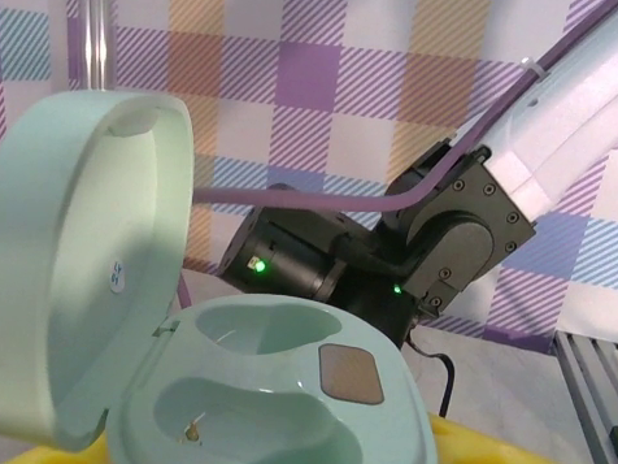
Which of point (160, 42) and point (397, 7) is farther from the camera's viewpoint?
point (160, 42)

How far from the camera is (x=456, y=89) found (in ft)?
2.23

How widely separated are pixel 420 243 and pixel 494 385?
0.36 metres

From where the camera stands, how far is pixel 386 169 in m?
0.73

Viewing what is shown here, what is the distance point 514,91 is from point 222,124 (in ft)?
1.79

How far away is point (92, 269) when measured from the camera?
71 mm

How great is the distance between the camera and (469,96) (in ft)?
2.23

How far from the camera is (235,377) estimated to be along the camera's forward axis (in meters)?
0.07

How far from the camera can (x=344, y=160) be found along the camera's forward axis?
2.437 ft

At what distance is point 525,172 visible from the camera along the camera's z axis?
0.927 ft

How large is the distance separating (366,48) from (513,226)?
1.553 feet

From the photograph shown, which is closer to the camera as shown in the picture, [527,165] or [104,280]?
[104,280]

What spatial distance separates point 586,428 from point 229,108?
1.976 feet

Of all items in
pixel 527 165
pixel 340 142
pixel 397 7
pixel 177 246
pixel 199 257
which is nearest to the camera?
pixel 177 246

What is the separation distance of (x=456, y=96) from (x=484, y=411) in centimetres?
39.1

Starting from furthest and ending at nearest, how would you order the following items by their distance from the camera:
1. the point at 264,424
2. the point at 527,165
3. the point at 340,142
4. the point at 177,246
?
the point at 340,142 → the point at 527,165 → the point at 177,246 → the point at 264,424

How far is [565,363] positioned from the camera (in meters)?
0.65

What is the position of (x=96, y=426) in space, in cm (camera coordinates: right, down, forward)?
(-2.6, 2.4, 6.0)

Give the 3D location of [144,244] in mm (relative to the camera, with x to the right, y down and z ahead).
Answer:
(-29, 2, 88)

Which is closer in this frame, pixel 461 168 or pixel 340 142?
pixel 461 168

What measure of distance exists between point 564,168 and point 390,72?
1.472 ft

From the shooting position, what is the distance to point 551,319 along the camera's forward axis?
2.383 ft

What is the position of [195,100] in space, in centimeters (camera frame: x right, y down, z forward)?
(-17.5, -20.1, 77.5)
